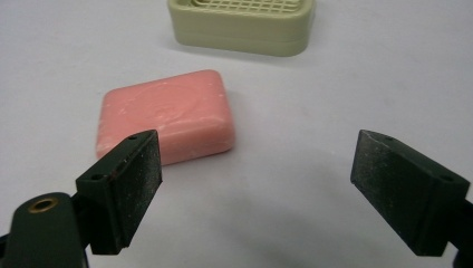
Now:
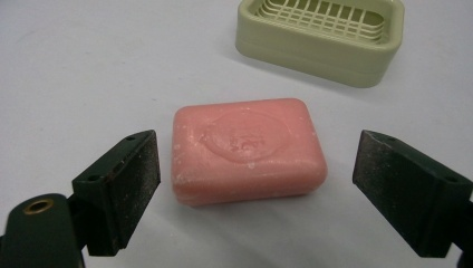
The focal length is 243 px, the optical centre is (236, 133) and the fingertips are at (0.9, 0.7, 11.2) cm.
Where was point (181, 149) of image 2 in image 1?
[103, 123]
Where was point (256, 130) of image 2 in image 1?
[169, 99]
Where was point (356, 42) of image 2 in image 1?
[274, 15]
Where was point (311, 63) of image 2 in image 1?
[238, 40]
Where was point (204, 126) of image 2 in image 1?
[125, 102]
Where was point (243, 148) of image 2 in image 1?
[156, 115]
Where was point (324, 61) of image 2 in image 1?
[248, 37]
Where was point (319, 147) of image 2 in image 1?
[226, 106]
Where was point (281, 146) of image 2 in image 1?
[189, 109]
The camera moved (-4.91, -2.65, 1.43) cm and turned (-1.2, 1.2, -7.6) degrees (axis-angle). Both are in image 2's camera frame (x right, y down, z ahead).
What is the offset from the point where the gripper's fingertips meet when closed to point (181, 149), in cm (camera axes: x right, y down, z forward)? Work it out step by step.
In image 1: (103, 123)
Lens distortion: small
Corrected for the turn = (103, 123) rotated by (1.2, -1.2, 7.6) degrees = (99, 100)
Disparity in x = 99 - 181 = -82 px
Pixels from centre = 99 - 236 = -137 px
Depth = (focal length · move right - pixels from centre · move ahead) / disparity = (243 · (-4.91) - (-137) · 1.43) / (-82) = (-1193.13 - (-195.91)) / (-82) = -997.22 / (-82) = 12.2 cm
Right of the camera = (x - centre x) · depth / focal length = (181 - 236) · 12.2 / 243 = -2.8 cm
Down from the camera = (y - centre y) · depth / focal length = (149 - 133) · 12.2 / 243 = 0.8 cm
From the fingertips = (right, down, depth) - fingertips = (-2.8, 0.8, 12.2) - (0.9, 0.7, 11.2) = (-3.7, 0.1, 1.0) cm
Would the fingertips close on that exact spot? maybe
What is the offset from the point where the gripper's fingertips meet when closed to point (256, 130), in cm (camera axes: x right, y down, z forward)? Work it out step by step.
In image 1: (169, 99)
Lens distortion: small
Corrected for the turn = (169, 99) rotated by (1.2, -1.2, 7.6) degrees = (169, 85)
Disparity in x = 169 - 256 = -87 px
Pixels from centre = 169 - 236 = -67 px
Depth = (focal length · move right - pixels from centre · move ahead) / disparity = (243 · (-4.91) - (-67) · 1.43) / (-87) = (-1193.13 - (-95.81)) / (-87) = -1097.32 / (-87) = 12.6 cm
Right of the camera = (x - centre x) · depth / focal length = (256 - 236) · 12.6 / 243 = 1.0 cm
Down from the camera = (y - centre y) · depth / focal length = (130 - 133) · 12.6 / 243 = -0.2 cm
From the fingertips = (right, down, depth) - fingertips = (1.0, -0.2, 12.6) - (0.9, 0.7, 11.2) = (0.1, -0.9, 1.4) cm
Would the fingertips close on that exact spot? maybe
